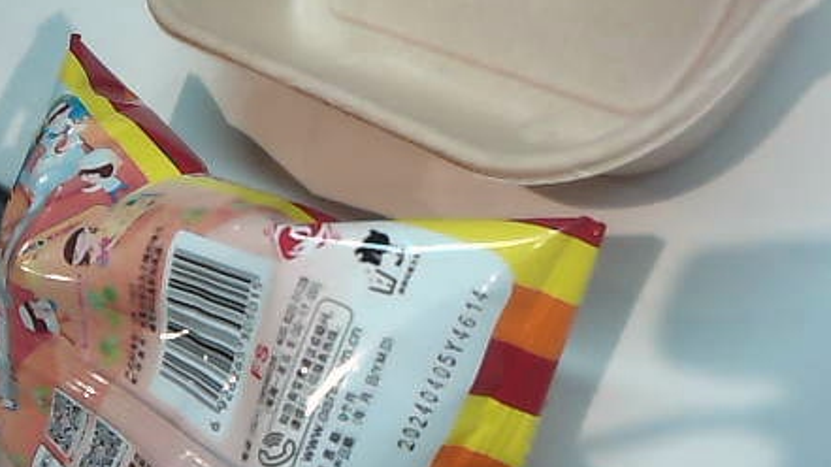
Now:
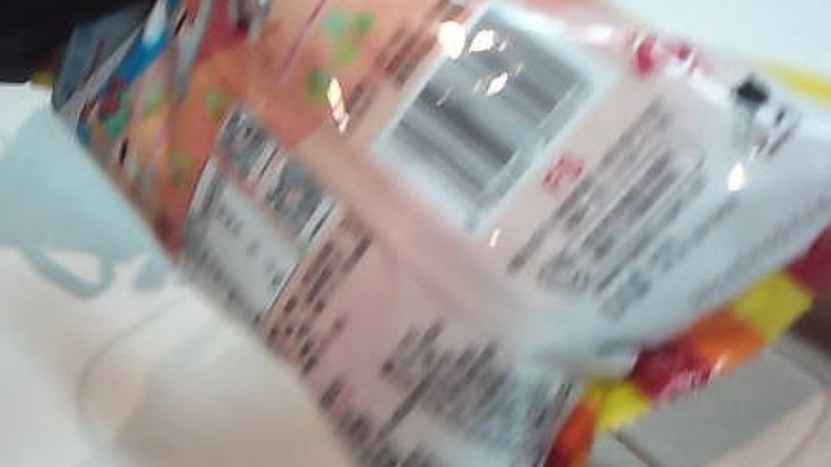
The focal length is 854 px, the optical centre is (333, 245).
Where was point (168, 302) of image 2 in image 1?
hidden
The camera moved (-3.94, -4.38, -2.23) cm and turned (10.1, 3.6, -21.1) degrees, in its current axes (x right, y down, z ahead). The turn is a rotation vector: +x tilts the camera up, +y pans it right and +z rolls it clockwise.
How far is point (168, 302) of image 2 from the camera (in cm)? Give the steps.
In image 1: hidden, so can't triangulate
Depth: about 36.2 cm
